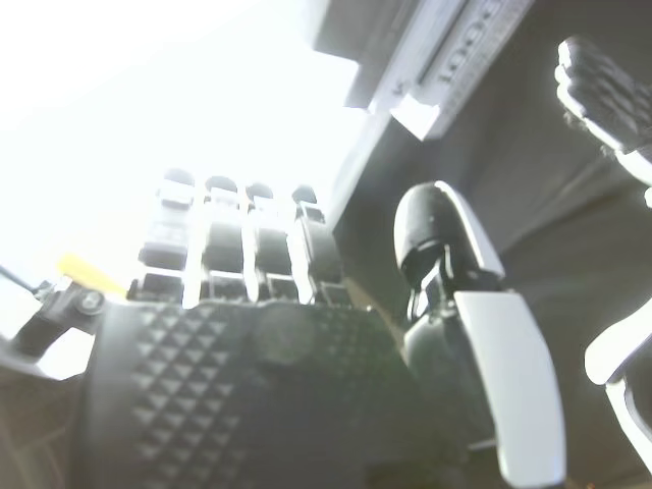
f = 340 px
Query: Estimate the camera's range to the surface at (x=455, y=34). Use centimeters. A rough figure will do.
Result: 22 cm.
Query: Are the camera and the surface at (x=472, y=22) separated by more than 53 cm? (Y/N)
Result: N.
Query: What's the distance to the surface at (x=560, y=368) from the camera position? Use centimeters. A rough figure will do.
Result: 110 cm.
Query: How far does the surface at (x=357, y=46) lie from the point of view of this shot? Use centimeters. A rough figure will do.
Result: 19 cm.
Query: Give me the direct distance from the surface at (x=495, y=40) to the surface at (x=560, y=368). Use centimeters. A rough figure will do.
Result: 117 cm.
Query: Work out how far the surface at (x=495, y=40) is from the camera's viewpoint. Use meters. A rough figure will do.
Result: 0.25 m.
